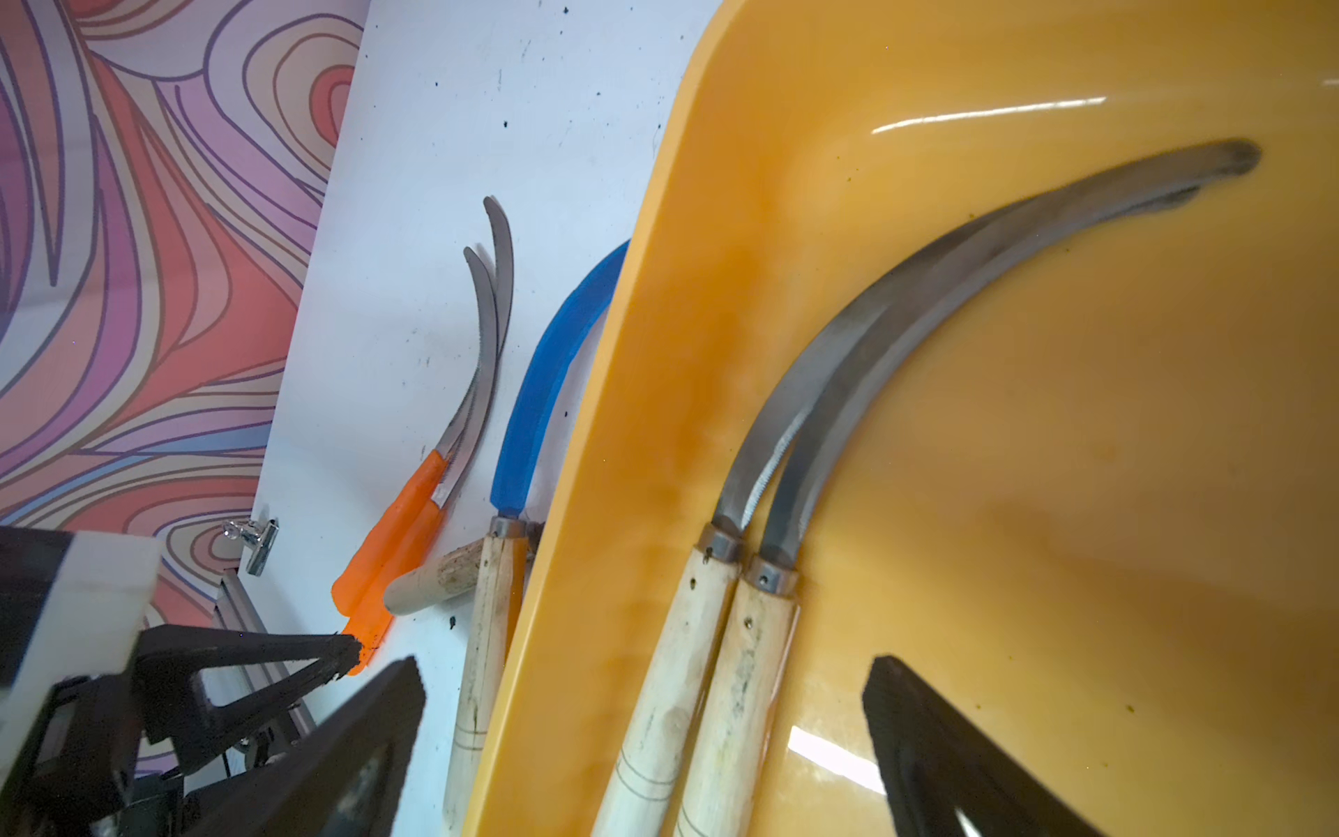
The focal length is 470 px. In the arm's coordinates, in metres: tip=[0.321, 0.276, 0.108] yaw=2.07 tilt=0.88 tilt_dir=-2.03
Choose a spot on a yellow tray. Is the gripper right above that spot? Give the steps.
Yellow tray: pixel (1076, 530)
Where the gripper would land: (773, 631)
Gap right in the image ≈ 0.079 m
Gap up in the image ≈ 0.031 m
Image right, in the arm's axes = (cos(yaw), sin(yaw)) = (cos(2.07), sin(2.07)) = (-0.479, 0.878)
Image up, in the arm's axes = (-sin(yaw), cos(yaw)) = (-0.878, -0.479)
Move = gap right * image right + gap up * image up = 0.079 * (-0.479, 0.878) + 0.031 * (-0.878, -0.479) = (-0.065, 0.055) m
Target = tip + move = (0.321, 0.276) + (-0.065, 0.055) = (0.256, 0.331) m
Distance to move = sqrt((-0.065)^2 + 0.055^2) = 0.085 m
Lined up (within 0.02 m)? 0.085 >= 0.02, so no
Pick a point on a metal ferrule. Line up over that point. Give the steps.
Metal ferrule: pixel (774, 579)
Where the gripper would land: (773, 631)
Gap right in the image ≈ 0.000 m
Gap up in the image ≈ 0.015 m
Image right, in the arm's axes = (cos(yaw), sin(yaw)) = (cos(2.07), sin(2.07)) = (-0.479, 0.878)
Image up, in the arm's axes = (-sin(yaw), cos(yaw)) = (-0.878, -0.479)
Move = gap right * image right + gap up * image up = 0.000 * (-0.479, 0.878) + 0.015 * (-0.878, -0.479) = (-0.013, -0.007) m
Target = tip + move = (0.321, 0.276) + (-0.013, -0.007) = (0.308, 0.269) m
Distance to move = sqrt((-0.013)^2 + (-0.007)^2) = 0.015 m
Lined up already (within 0.02 m)? 0.015 < 0.02, so yes
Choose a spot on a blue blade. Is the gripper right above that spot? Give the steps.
Blue blade: pixel (588, 300)
Where the gripper would land: (773, 631)
Gap right in the image ≈ -0.095 m
Gap up in the image ≈ 0.136 m
Image right, in the arm's axes = (cos(yaw), sin(yaw)) = (cos(2.07), sin(2.07)) = (-0.479, 0.878)
Image up, in the arm's axes = (-sin(yaw), cos(yaw)) = (-0.878, -0.479)
Move = gap right * image right + gap up * image up = -0.095 * (-0.479, 0.878) + 0.136 * (-0.878, -0.479) = (-0.074, -0.149) m
Target = tip + move = (0.321, 0.276) + (-0.074, -0.149) = (0.247, 0.127) m
Distance to move = sqrt((-0.074)^2 + (-0.149)^2) = 0.166 m
Lined up (within 0.02 m)? 0.166 >= 0.02, so no
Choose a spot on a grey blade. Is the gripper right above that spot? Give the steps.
Grey blade: pixel (1160, 181)
Where the gripper would land: (773, 631)
Gap right in the image ≈ 0.105 m
Gap up in the image ≈ 0.111 m
Image right, in the arm's axes = (cos(yaw), sin(yaw)) = (cos(2.07), sin(2.07)) = (-0.479, 0.878)
Image up, in the arm's axes = (-sin(yaw), cos(yaw)) = (-0.878, -0.479)
Move = gap right * image right + gap up * image up = 0.105 * (-0.479, 0.878) + 0.111 * (-0.878, -0.479) = (-0.148, 0.039) m
Target = tip + move = (0.321, 0.276) + (-0.148, 0.039) = (0.173, 0.315) m
Distance to move = sqrt((-0.148)^2 + 0.039^2) = 0.153 m
Lined up (within 0.02 m)? 0.153 >= 0.02, so no
